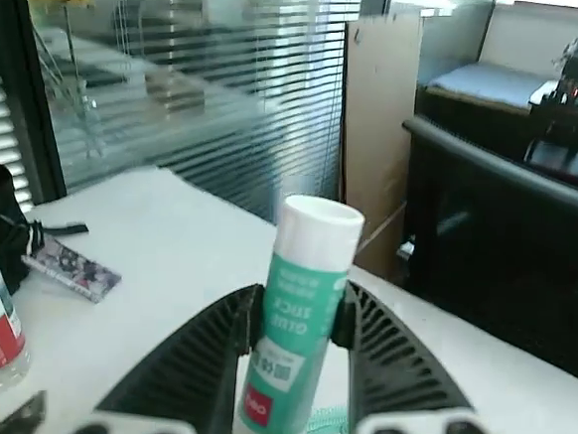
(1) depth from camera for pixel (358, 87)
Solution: 1.129 meters
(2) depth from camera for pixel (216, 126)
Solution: 0.942 meters
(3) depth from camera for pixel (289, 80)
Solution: 1.055 meters
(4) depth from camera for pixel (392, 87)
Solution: 1.278 meters
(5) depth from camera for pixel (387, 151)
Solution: 1.346 meters
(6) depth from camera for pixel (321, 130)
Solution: 1.217 meters
